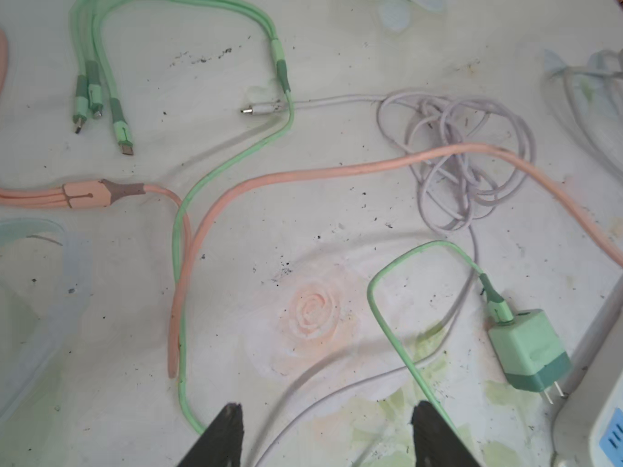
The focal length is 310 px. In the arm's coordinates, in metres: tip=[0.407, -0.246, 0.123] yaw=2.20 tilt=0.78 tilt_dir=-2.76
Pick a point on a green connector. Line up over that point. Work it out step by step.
Green connector: pixel (122, 130)
Going straight down, the gripper lands at: (285, 383)
Error right in the image ≈ -0.111 m
Error up in the image ≈ 0.146 m
Image right, in the arm's axes = (cos(yaw), sin(yaw)) = (cos(2.20), sin(2.20)) = (-0.589, 0.808)
Image up, in the arm's axes = (-sin(yaw), cos(yaw)) = (-0.808, -0.589)
Move = error right × image right + error up × image up = -0.111 × (-0.589, 0.808) + 0.146 × (-0.808, -0.589) = (-0.053, -0.176) m
New position = tip + move = (0.407, -0.246) + (-0.053, -0.176) = (0.354, -0.422) m
Length of the move = √((-0.053)² + (-0.176)²) = 0.184 m
Lined up before the move (within 0.02 m)? 0.184 ≥ 0.02, so no
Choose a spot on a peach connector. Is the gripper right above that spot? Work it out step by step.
Peach connector: pixel (95, 193)
Going straight down, the gripper lands at: (285, 383)
Error right in the image ≈ -0.121 m
Error up in the image ≈ 0.106 m
Image right, in the arm's axes = (cos(yaw), sin(yaw)) = (cos(2.20), sin(2.20)) = (-0.589, 0.808)
Image up, in the arm's axes = (-sin(yaw), cos(yaw)) = (-0.808, -0.589)
Move = error right × image right + error up × image up = -0.121 × (-0.589, 0.808) + 0.106 × (-0.808, -0.589) = (-0.014, -0.160) m
New position = tip + move = (0.407, -0.246) + (-0.014, -0.160) = (0.393, -0.406) m
Length of the move = √((-0.014)² + (-0.160)²) = 0.161 m
Lined up (within 0.02 m)? 0.161 ≥ 0.02, so no
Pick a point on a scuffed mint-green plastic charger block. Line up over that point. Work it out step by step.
Scuffed mint-green plastic charger block: pixel (533, 356)
Going straight down, the gripper lands at: (285, 383)
Error right in the image ≈ 0.173 m
Error up in the image ≈ 0.013 m
Image right, in the arm's axes = (cos(yaw), sin(yaw)) = (cos(2.20), sin(2.20)) = (-0.589, 0.808)
Image up, in the arm's axes = (-sin(yaw), cos(yaw)) = (-0.808, -0.589)
Move = error right × image right + error up × image up = 0.173 × (-0.589, 0.808) + 0.013 × (-0.808, -0.589) = (-0.112, 0.132) m
New position = tip + move = (0.407, -0.246) + (-0.112, 0.132) = (0.295, -0.114) m
Length of the move = √((-0.112)² + 0.132²) = 0.173 m
Lined up before the move (within 0.02 m)? 0.173 ≥ 0.02, so no
